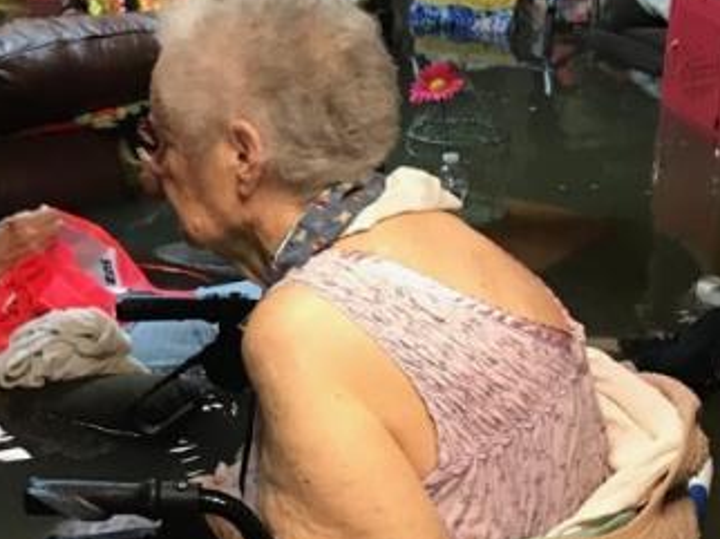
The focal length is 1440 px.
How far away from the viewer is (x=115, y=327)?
7.86 ft

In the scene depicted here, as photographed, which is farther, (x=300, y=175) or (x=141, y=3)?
(x=141, y=3)

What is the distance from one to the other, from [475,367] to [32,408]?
3.79 feet

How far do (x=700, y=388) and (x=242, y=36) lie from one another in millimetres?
1320

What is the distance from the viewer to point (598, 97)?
4.21 meters

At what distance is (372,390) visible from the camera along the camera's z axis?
1353 millimetres

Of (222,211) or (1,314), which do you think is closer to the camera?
(222,211)

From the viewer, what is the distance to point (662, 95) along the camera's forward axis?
4.13 m

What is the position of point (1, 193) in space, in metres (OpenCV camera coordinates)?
(-0.75, -0.16, 2.99)

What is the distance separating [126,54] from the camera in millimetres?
3062

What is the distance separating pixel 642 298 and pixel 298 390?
1.69 meters

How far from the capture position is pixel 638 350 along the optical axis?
258 centimetres

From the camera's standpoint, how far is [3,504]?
84.1 inches

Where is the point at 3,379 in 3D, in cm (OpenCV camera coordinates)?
(-59, 18, 237)

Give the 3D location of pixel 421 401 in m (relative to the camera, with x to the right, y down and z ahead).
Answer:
(0.06, 0.13, 1.39)

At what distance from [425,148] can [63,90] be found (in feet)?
3.53

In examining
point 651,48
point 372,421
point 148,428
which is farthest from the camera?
point 651,48

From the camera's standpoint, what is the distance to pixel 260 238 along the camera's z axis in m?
1.53

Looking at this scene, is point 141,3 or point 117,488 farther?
point 141,3

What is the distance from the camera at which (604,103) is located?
13.6 feet

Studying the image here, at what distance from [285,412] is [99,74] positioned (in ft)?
6.13

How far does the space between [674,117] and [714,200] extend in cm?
64

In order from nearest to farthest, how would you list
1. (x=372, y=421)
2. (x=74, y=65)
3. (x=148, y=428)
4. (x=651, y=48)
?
(x=372, y=421), (x=148, y=428), (x=74, y=65), (x=651, y=48)
